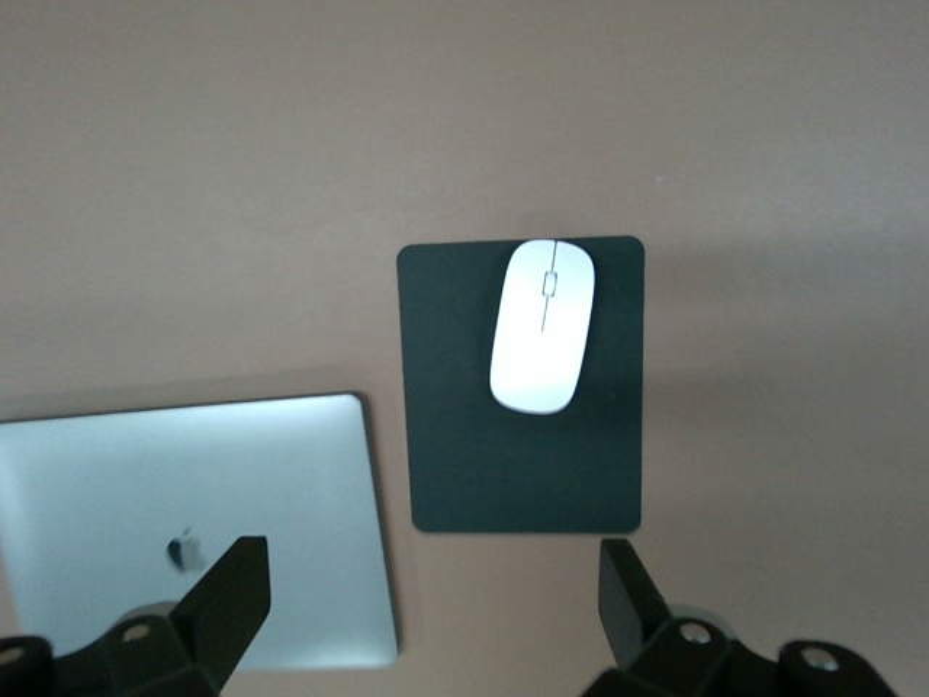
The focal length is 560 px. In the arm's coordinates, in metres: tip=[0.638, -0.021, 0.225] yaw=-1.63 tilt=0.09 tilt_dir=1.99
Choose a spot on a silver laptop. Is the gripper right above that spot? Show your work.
Silver laptop: at (176, 492)
Going straight down, the gripper lands at: (482, 400)
Gap right in the image ≈ -0.227 m
Gap up in the image ≈ -0.068 m
Image right, in the arm's axes = (cos(yaw), sin(yaw)) = (cos(-1.63), sin(-1.63)) = (-0.059, -0.998)
Image up, in the arm's axes = (-sin(yaw), cos(yaw)) = (0.998, -0.059)
Move = gap right × image right + gap up × image up = -0.227 × (-0.059, -0.998) + (-0.068) × (0.998, -0.059) = (-0.054, 0.231) m
New position = tip + move = (0.638, -0.021) + (-0.054, 0.231) = (0.584, 0.210) m
Length of the move = √((-0.054)² + 0.231²) = 0.237 m
Lined up (within 0.02 m)? 0.237 ≥ 0.02, so no
